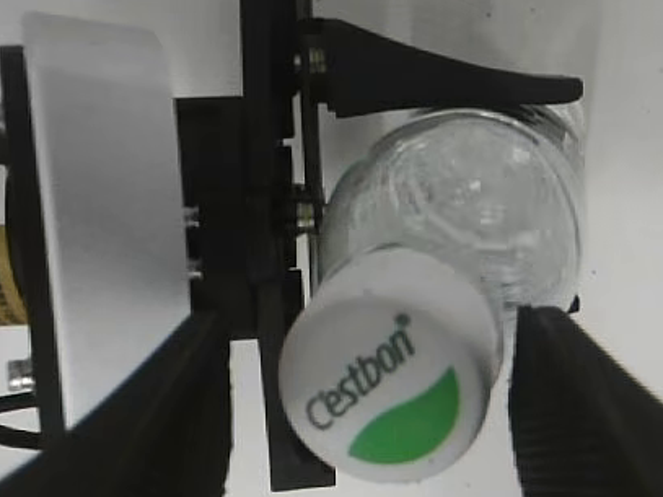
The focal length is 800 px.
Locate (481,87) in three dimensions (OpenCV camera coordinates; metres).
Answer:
(0.036, -0.039, 0.191)

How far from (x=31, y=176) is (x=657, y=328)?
0.22 meters

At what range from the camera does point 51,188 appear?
120mm

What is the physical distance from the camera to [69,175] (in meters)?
0.12

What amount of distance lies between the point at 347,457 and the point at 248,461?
24.2cm

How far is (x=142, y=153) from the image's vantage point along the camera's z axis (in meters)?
0.12

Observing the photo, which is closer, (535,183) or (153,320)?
(153,320)

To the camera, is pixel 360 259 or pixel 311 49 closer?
pixel 360 259

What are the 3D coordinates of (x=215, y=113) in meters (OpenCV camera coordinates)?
(-0.026, -0.031, 0.183)

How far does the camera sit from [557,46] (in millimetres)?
257

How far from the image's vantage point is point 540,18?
10.09 inches

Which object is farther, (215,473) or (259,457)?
(259,457)

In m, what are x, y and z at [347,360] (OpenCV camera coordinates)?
(0.002, 0.015, 0.107)

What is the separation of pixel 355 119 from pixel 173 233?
0.17 metres

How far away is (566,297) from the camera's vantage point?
17.0cm

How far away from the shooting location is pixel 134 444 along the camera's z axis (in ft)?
0.28

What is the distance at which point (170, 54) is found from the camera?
298 mm

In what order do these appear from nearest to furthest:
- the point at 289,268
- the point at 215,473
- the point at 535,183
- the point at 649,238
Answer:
1. the point at 215,473
2. the point at 535,183
3. the point at 289,268
4. the point at 649,238

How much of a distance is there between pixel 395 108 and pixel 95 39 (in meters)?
0.08

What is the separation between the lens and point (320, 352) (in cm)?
10.8

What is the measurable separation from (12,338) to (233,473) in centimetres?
11.0

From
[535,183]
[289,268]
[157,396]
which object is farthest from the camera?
[289,268]

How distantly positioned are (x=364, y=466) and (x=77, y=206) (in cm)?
5.6
